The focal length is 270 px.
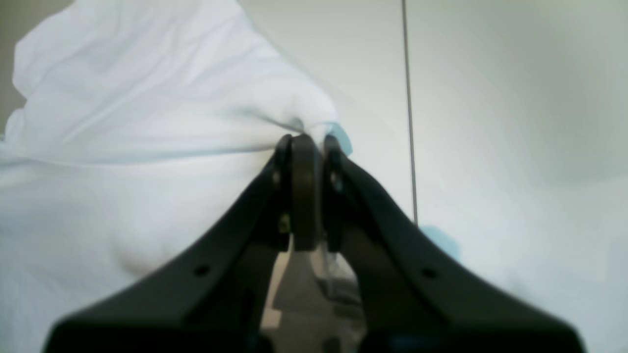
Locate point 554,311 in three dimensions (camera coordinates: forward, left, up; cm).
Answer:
(10.5, -9.5, -5.4)

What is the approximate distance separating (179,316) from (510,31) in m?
0.163

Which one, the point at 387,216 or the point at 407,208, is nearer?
the point at 387,216

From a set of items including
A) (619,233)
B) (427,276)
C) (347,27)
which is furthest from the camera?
(347,27)

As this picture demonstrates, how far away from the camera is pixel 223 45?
0.150 metres

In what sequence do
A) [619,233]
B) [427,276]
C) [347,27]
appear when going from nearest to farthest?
[427,276] → [619,233] → [347,27]

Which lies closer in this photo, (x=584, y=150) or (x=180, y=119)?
(x=584, y=150)

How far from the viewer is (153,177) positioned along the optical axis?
151 millimetres

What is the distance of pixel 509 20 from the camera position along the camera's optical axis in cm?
12.2

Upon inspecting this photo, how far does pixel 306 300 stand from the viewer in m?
0.121

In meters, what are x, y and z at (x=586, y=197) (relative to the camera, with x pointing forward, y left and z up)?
(0.106, -0.109, -0.008)

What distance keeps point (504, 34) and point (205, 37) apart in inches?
6.00

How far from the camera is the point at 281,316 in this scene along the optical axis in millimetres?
124

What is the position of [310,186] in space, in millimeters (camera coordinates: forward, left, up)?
(94, 1, -3)

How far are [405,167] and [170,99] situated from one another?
0.132 metres

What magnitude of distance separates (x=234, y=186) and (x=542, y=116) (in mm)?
145

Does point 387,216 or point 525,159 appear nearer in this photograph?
point 387,216

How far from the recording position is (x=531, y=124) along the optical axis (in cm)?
11.5

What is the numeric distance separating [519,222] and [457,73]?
7.2 cm

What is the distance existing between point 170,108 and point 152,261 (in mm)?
85

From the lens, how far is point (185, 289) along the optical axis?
0.052 meters

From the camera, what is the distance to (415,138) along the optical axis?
128 millimetres

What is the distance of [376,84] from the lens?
137 mm
